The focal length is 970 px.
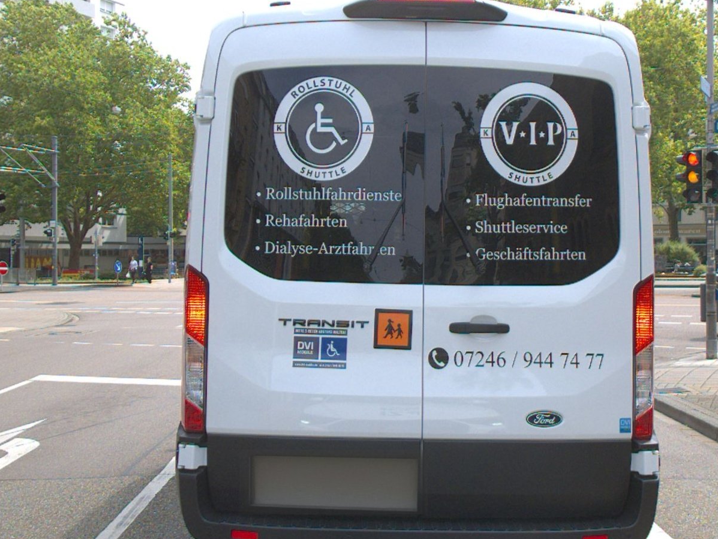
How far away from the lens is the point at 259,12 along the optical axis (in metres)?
3.94

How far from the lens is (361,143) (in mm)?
3687

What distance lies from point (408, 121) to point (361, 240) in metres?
0.50

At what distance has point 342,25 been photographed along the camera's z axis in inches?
152

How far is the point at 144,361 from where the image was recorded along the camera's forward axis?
15353 millimetres

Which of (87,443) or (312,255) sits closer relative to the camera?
(312,255)

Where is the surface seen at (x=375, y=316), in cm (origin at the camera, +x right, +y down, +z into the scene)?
(7, 17, 375)

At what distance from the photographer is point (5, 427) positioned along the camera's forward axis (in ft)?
31.0

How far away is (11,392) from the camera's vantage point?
1203cm

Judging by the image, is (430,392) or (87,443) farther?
(87,443)

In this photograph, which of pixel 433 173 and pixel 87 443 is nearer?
pixel 433 173

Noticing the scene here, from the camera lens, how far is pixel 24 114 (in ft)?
243

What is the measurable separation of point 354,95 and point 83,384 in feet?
31.8

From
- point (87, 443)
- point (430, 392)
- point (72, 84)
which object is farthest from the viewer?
point (72, 84)

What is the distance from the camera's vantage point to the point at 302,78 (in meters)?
3.80

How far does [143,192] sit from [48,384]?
64431 mm

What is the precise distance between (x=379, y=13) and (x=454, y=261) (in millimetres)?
983

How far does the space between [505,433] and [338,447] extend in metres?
0.65

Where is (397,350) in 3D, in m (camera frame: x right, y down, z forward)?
(0.15, 0.30, 3.75)

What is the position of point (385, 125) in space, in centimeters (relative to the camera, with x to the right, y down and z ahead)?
(11, -55, 387)

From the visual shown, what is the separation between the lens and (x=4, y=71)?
76678 mm

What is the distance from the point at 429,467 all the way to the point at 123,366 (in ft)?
38.0

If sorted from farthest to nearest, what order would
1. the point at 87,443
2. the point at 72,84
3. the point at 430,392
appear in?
the point at 72,84
the point at 87,443
the point at 430,392
